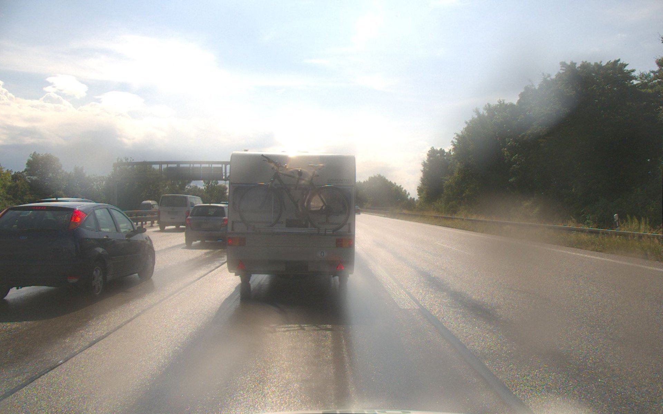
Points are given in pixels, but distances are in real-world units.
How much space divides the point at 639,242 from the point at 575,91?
41.0 ft

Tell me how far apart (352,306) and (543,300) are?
10.2 feet

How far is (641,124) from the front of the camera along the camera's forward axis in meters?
26.5

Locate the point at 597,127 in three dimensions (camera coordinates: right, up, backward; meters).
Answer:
(12.48, 3.45, -26.66)

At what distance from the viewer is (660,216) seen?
865 inches

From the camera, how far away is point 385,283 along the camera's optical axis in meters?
11.0

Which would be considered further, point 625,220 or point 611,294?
point 625,220

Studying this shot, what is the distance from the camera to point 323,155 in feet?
33.2

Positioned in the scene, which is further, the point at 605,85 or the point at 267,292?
the point at 605,85

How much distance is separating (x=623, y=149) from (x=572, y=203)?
764 centimetres

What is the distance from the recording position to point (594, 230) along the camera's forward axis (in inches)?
874

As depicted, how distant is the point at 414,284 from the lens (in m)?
10.9

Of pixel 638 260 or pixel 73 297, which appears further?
pixel 638 260

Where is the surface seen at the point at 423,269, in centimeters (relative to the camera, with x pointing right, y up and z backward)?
(219, -158, -1409)

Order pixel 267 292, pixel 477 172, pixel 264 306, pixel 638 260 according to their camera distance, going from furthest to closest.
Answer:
pixel 477 172
pixel 638 260
pixel 267 292
pixel 264 306

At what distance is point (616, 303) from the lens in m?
9.05

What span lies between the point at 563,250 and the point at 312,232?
14219 mm

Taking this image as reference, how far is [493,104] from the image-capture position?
48972 millimetres

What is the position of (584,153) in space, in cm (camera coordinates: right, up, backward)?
(1257, 246, -2835)

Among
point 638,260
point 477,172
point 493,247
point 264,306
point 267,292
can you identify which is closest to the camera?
point 264,306

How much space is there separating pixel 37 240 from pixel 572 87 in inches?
1055

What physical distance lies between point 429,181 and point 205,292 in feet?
209

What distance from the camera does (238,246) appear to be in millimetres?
9041
